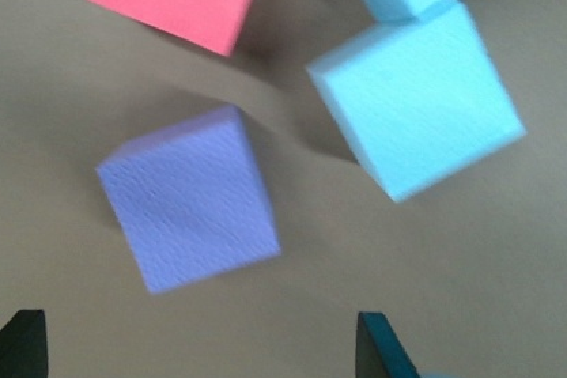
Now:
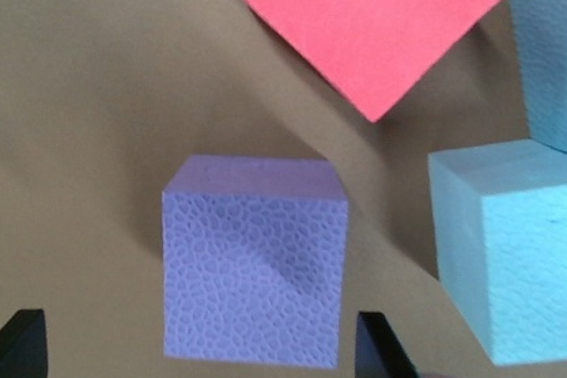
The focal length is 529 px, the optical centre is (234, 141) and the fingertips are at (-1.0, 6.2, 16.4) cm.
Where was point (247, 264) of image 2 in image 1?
[181, 199]
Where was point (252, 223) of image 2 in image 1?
[171, 166]
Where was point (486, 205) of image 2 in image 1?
[335, 85]
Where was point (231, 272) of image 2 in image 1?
[172, 209]
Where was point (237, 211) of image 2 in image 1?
[156, 161]
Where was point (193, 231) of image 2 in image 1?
[130, 188]
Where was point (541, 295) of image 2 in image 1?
[402, 134]
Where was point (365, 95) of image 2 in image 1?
[209, 38]
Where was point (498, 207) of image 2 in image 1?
[344, 82]
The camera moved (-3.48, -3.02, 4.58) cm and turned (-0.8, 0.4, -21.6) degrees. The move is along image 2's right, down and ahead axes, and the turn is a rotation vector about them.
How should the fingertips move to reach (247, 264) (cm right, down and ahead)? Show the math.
Same point in image 1: (181, 199)
Lens distortion: small
With the camera's turn undone = (181, 199) rotated by (0.8, -0.4, 21.6) degrees = (161, 168)
Parallax in y = 168 − 264 = -96 px
Pixels from centre = 168 − 141 = 27 px
Depth = (focal length × move down − pixels from centre × move ahead) / parallax = (529 × (-3.02) − 27 × 4.58) / (-96) = (-1597.58 − 123.66) / (-96) = -1721.24 / (-96) = 17.9 cm
Right of the camera = (x − centre x) × depth / focal length = (247 − 234) × 17.9 / 529 = 0.4 cm
Down from the camera = (y − centre y) × depth / focal length = (264 − 141) × 17.9 / 529 = 4.2 cm
From the fingertips = (right, down, depth) − fingertips = (0.4, 4.2, 17.9) − (-1.0, 6.2, 16.4) = (1.4, -2.0, 1.5) cm
Between the fingers? no
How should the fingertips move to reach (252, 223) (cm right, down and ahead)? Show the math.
Same point in image 1: (171, 166)
Lens distortion: small
With the camera's turn undone = (171, 166) rotated by (0.8, -0.4, 21.6) degrees = (164, 133)
Parallax in y = 133 − 223 = -90 px
Pixels from centre = 133 − 141 = -8 px
Depth = (focal length × move down − pixels from centre × move ahead) / parallax = (529 × (-3.02) − (-8) × 4.58) / (-90) = (-1597.58 − (-36.64)) / (-90) = -1560.94 / (-90) = 17.3 cm
Right of the camera = (x − centre x) × depth / focal length = (252 − 234) × 17.3 / 529 = 0.6 cm
Down from the camera = (y − centre y) × depth / focal length = (223 − 141) × 17.3 / 529 = 2.7 cm
From the fingertips = (right, down, depth) − fingertips = (0.6, 2.7, 17.3) − (-1.0, 6.2, 16.4) = (1.6, -3.5, 0.9) cm
Between the fingers? no
